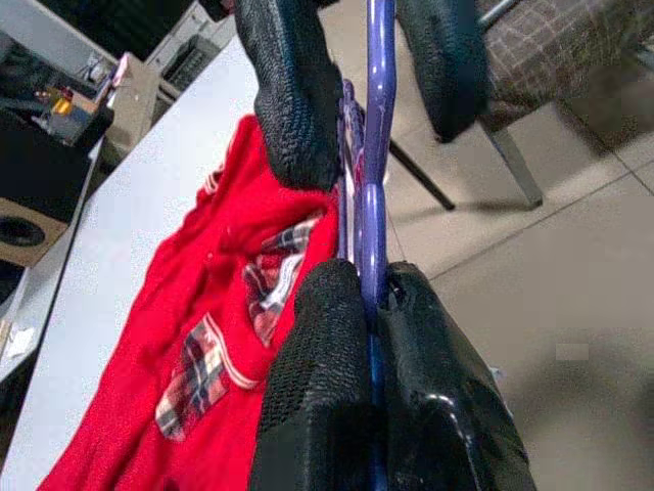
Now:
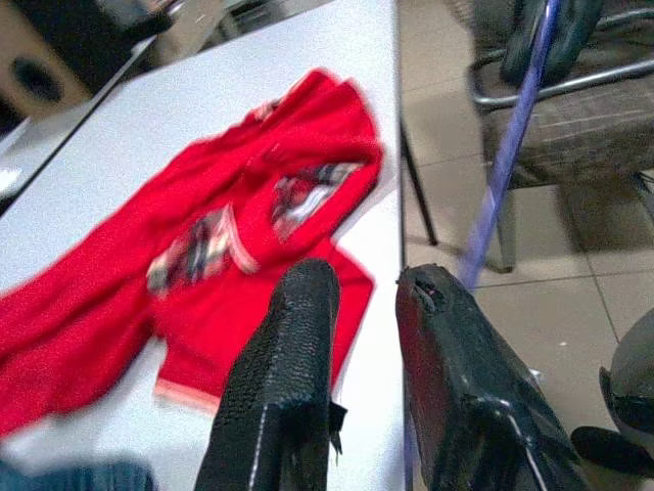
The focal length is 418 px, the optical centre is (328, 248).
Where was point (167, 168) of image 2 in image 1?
[145, 283]
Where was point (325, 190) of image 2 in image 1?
[294, 260]
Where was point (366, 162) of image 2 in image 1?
[322, 210]
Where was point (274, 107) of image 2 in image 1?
[219, 175]
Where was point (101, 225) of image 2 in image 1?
[108, 368]
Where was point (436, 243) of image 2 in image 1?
[453, 207]
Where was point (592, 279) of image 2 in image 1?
[632, 176]
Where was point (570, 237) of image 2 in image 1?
[590, 145]
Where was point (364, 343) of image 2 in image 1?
hidden
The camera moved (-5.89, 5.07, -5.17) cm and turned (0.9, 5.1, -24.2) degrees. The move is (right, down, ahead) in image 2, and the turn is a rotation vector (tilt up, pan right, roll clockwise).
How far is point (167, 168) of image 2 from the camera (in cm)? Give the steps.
In image 1: (145, 283)
Lens distortion: small
Corrected for the turn = (145, 283) rotated by (-0.9, -5.1, 24.2) degrees = (100, 202)
Shift in x = 100 - 167 = -67 px
Pixels from centre = 100 - 328 = -228 px
Depth = (focal length * move right - pixels from centre * move ahead) / shift = (418 * (-5.89) - (-228) * (-5.17)) / (-67) = (-2462.02 - 1178.76) / (-67) = -3640.78 / (-67) = 54.3 cm
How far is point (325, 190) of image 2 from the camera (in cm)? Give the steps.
In image 1: (294, 260)
Lens distortion: small
Corrected for the turn = (294, 260) rotated by (-0.9, -5.1, 24.2) degrees = (254, 244)
Shift in x = 254 - 325 = -71 px
Pixels from centre = 254 - 328 = -74 px
Depth = (focal length * move right - pixels from centre * move ahead) / shift = (418 * (-5.89) - (-74) * (-5.17)) / (-71) = (-2462.02 - 382.58) / (-71) = -2844.6 / (-71) = 40.1 cm
